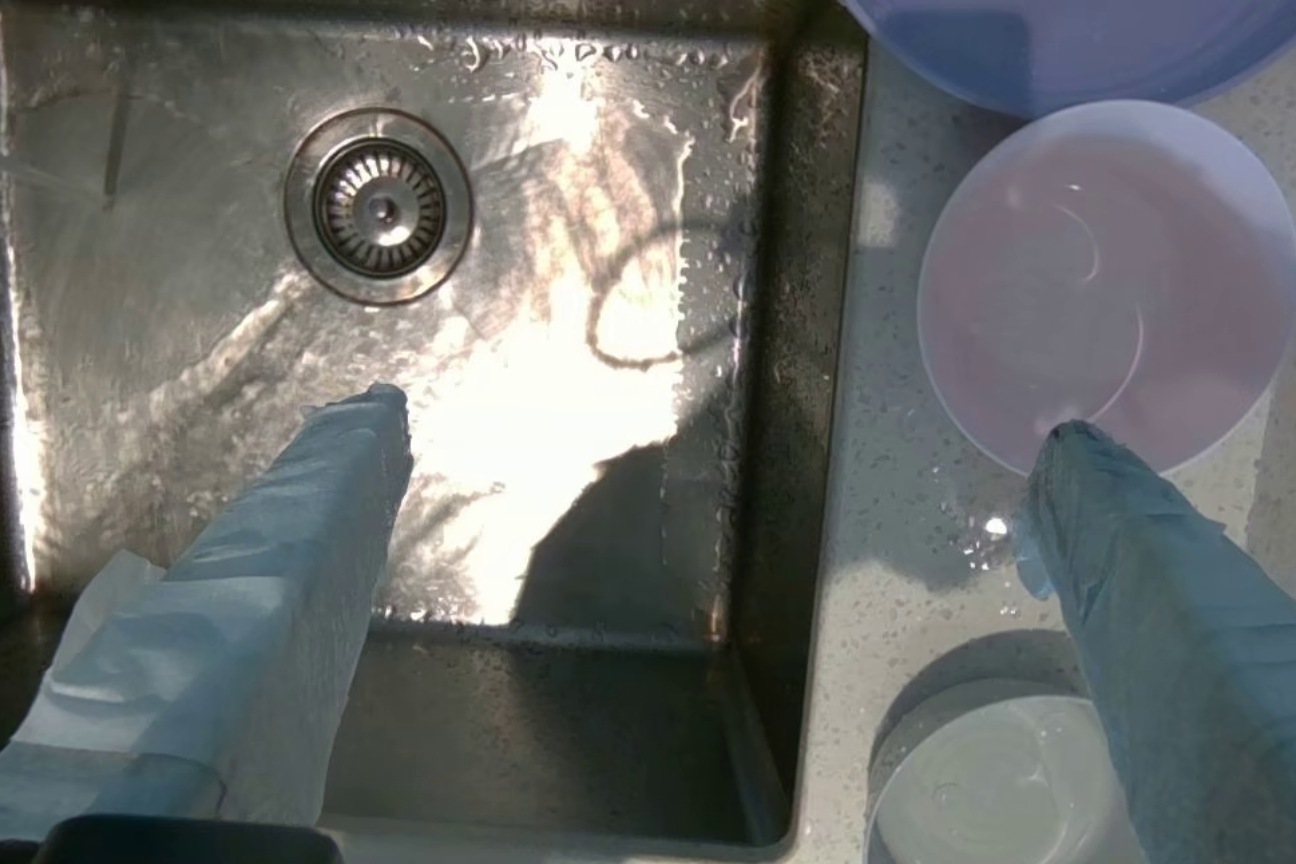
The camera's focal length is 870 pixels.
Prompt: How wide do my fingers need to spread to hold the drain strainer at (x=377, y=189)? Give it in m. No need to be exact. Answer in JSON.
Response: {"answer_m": 0.11}

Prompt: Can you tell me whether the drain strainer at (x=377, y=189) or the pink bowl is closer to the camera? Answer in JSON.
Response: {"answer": "pink bowl"}

